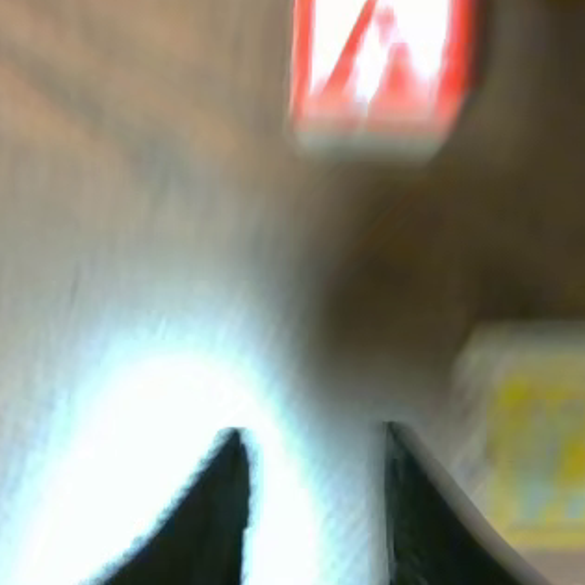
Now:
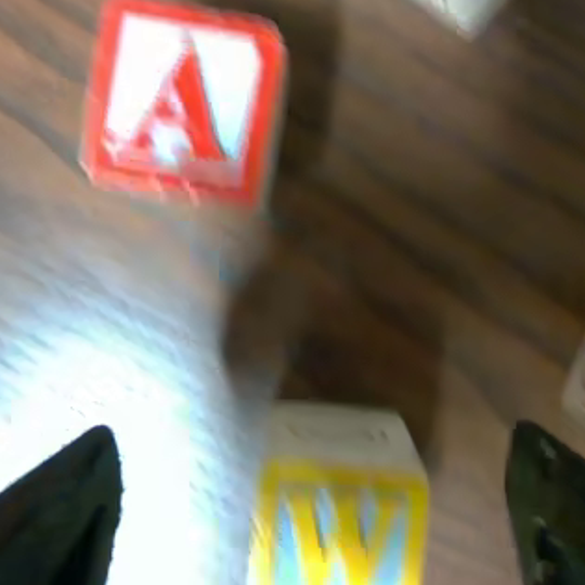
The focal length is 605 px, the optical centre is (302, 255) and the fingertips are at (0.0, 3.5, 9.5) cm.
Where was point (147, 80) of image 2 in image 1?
[350, 4]
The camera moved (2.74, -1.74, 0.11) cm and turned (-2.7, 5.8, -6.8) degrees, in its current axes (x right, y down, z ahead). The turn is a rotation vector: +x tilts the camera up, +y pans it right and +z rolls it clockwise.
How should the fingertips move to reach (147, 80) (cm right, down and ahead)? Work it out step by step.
Match in image 1: (350, 4)
Lens distortion: small
Without the rotation = (350, 4) rotated by (2.7, -5.8, 6.8) degrees = (321, -25)
Parallax in x = 321 - 147 = 174 px
Pixels from centre = 321 - 302 = 19 px
Depth = (focal length * move right - pixels from centre * move ahead) / parallax = (605 * 2.74 - 19 * 0.11) / 174 = (1657.7 - 2.09) / 174 = 1655.61 / 174 = 9.5 cm
Right of the camera = (x - centre x) * depth / focal length = (147 - 302) * 9.5 / 605 = -2.4 cm
Down from the camera = (y - centre y) * depth / focal length = (80 - 255) * 9.5 / 605 = -2.7 cm
Offset = (right, down, depth) - fingertips = (-2.4, -2.7, 9.5) - (0.0, 3.5, 9.5) = (-2.4, -6.2, 0.0) cm
Between the fingers? no
